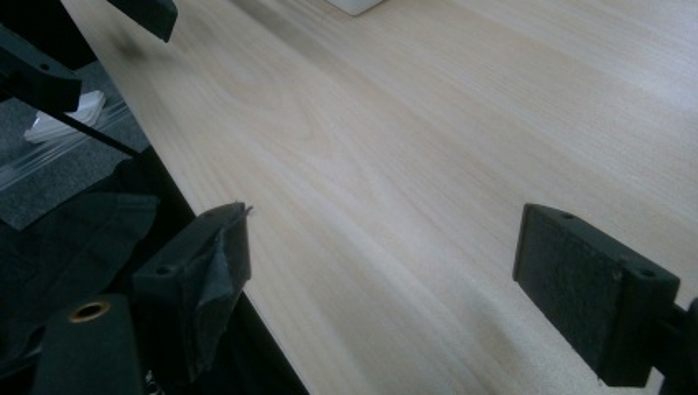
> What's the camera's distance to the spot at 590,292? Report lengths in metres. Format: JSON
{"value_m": 0.071}
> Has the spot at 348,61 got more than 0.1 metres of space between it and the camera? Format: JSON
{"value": true}
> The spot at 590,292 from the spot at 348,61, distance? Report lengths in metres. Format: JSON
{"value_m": 0.167}
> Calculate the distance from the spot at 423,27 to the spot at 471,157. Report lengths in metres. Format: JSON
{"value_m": 0.098}
